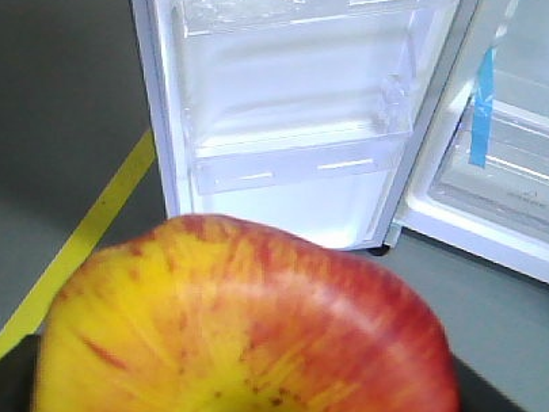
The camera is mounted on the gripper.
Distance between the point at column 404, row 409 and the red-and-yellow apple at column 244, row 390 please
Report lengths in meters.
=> 0.023m.
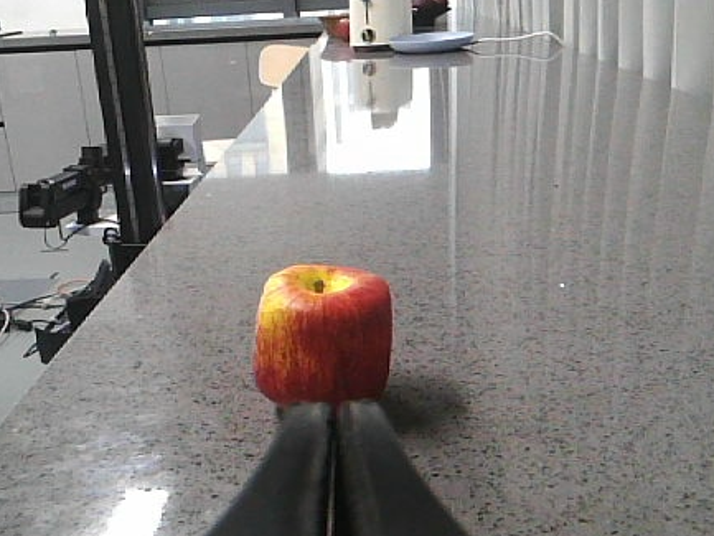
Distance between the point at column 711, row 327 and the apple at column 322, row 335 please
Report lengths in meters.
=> 0.237m.
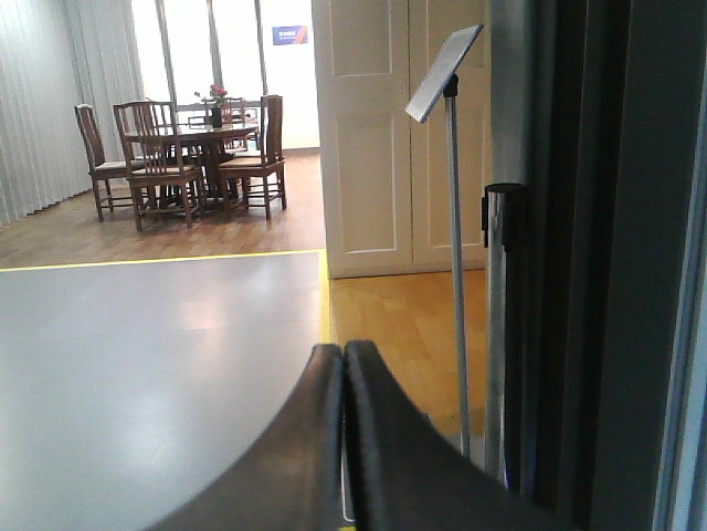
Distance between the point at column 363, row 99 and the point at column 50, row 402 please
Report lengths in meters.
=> 2.040m.
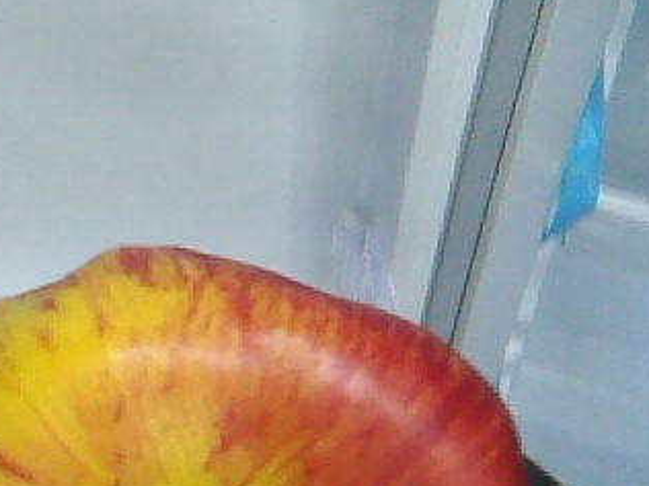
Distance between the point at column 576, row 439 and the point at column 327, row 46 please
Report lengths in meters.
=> 0.893m.
